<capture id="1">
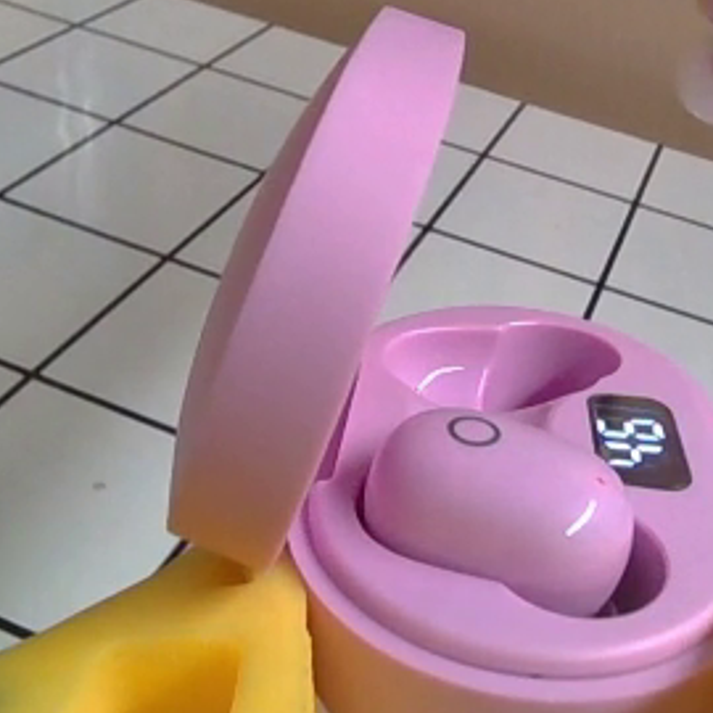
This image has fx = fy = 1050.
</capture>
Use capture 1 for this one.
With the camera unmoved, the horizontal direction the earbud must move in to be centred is left.
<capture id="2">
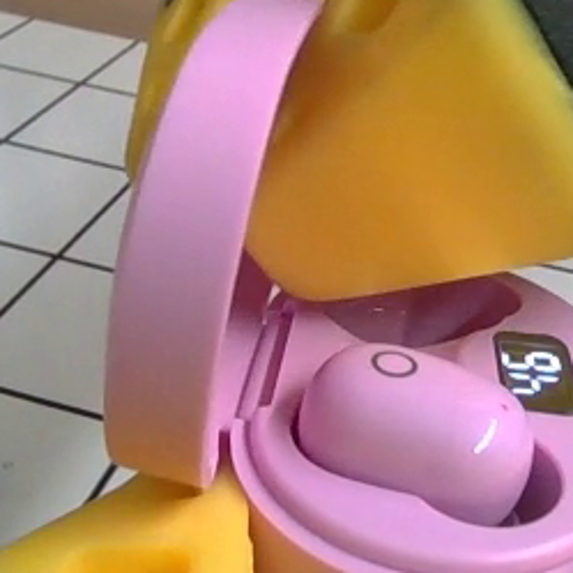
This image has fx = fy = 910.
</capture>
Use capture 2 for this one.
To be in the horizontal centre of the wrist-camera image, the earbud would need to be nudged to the left.
